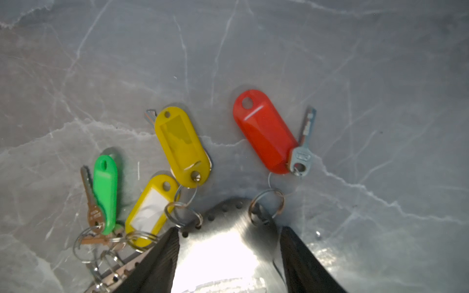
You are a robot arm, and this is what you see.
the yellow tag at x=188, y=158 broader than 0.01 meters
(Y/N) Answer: Y
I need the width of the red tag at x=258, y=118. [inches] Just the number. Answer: 0.9
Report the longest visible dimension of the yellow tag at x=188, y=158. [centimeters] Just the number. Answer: 4.9
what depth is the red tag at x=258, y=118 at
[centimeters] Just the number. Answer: 9.1
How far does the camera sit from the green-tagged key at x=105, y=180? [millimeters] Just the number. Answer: 107
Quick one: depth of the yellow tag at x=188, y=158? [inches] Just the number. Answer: 4.0
